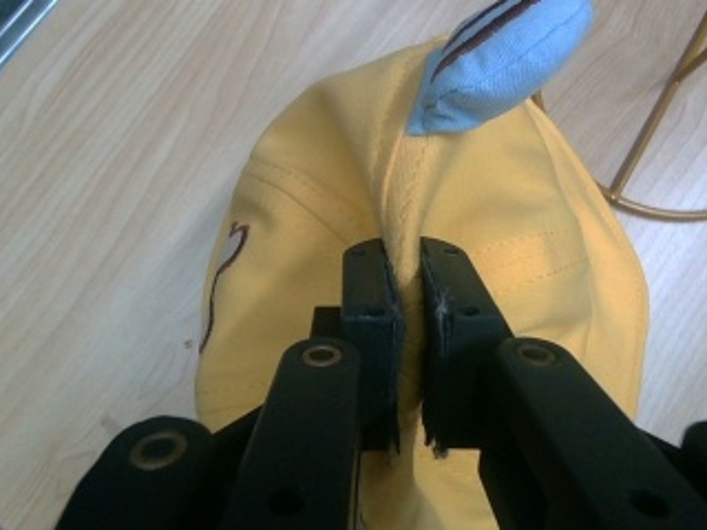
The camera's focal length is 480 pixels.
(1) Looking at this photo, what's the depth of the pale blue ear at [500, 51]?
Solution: approx. 4 in
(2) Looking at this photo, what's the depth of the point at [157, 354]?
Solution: approx. 11 in
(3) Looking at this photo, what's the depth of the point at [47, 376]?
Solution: approx. 11 in
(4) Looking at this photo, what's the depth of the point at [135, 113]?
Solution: approx. 11 in
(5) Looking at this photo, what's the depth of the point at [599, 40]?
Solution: approx. 11 in
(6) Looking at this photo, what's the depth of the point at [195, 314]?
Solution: approx. 11 in
